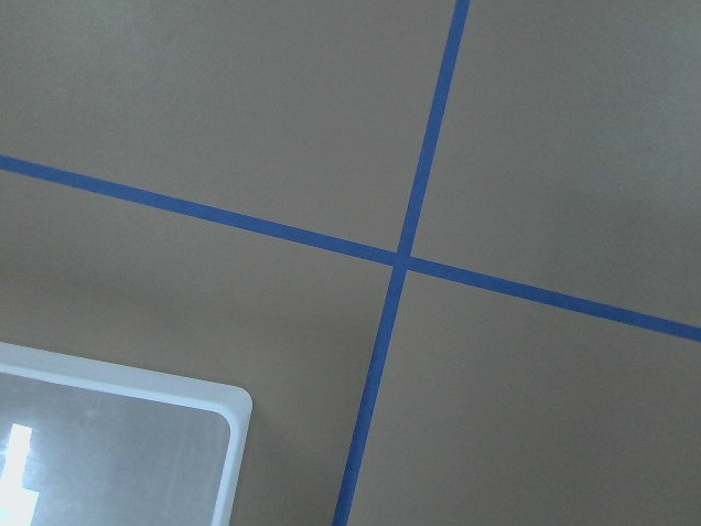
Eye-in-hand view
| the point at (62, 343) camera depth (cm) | 35.3 |
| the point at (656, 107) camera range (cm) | 37.7 |
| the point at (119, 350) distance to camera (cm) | 35.3 |
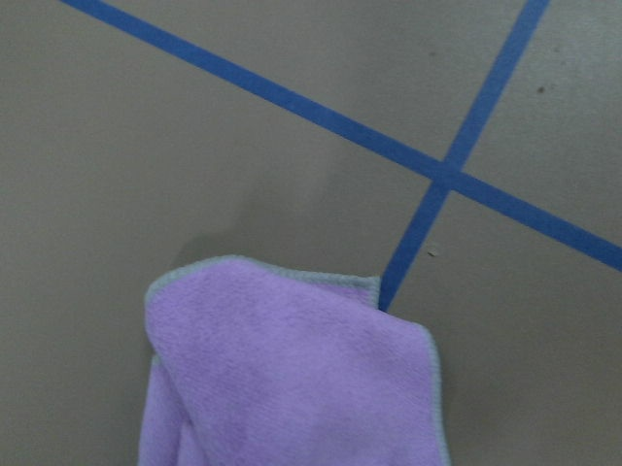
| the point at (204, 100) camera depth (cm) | 24.1 |
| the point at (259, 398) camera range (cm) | 19.8 |
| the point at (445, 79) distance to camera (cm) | 22.3 |
